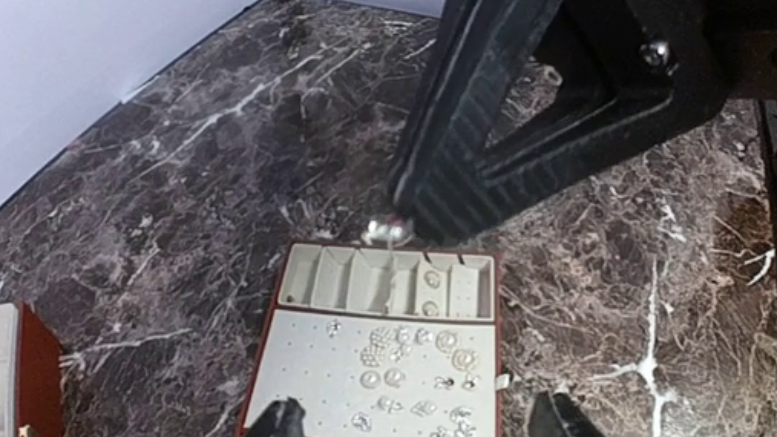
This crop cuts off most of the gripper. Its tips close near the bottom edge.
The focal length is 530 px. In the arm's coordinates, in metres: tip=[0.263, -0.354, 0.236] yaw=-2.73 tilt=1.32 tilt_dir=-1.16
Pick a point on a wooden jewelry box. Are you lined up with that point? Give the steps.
Wooden jewelry box: pixel (380, 339)
Spot straight below the gripper: below the picture
Error right in the picture ≈ -0.021 m
Error up in the picture ≈ 0.131 m
Picture right, in the arm's axes = (cos(yaw), sin(yaw)) = (cos(-2.73), sin(-2.73)) = (-0.916, -0.400)
Picture up, in the arm's axes = (-sin(yaw), cos(yaw)) = (0.400, -0.916)
Move = error right × picture right + error up × picture up = -0.021 × (-0.916, -0.400) + 0.131 × (0.400, -0.916) = (0.072, -0.112) m
Target = tip + move = (0.263, -0.354) + (0.072, -0.112) = (0.335, -0.466) m
Length of the move = √(0.072² + (-0.112)²) = 0.133 m
Lined up (within 0.02 m)? 0.133 ≥ 0.02, so no
